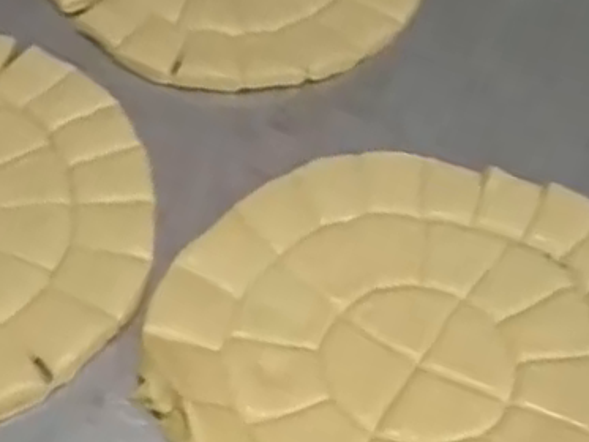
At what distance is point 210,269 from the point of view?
21.55 inches

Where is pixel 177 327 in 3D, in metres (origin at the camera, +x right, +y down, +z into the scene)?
(-0.067, 0.061, 0.517)

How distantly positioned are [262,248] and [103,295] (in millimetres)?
102

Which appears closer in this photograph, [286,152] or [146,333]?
[146,333]

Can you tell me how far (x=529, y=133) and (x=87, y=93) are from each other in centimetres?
31.3

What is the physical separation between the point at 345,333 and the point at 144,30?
276 mm

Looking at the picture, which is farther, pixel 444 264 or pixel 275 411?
pixel 444 264

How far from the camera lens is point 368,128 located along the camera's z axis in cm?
65.4

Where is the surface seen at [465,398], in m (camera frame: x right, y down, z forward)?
(0.097, 0.102, 0.526)

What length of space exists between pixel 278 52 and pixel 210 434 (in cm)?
30.0

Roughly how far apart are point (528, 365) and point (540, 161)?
0.175 meters

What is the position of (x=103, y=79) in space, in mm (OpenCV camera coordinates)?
(-133, -98, 636)

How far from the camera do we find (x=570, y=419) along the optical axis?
1.724ft

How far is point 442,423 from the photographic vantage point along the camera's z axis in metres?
0.513

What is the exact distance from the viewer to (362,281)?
567mm

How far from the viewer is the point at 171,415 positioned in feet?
1.593

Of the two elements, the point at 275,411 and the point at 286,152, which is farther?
the point at 286,152

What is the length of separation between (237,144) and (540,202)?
204 millimetres

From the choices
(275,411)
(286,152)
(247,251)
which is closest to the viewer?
(275,411)

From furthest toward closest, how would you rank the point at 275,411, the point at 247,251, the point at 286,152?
the point at 286,152 > the point at 247,251 > the point at 275,411

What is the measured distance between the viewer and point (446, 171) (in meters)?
0.632

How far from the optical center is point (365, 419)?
1.673ft

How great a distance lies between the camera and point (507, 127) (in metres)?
0.675
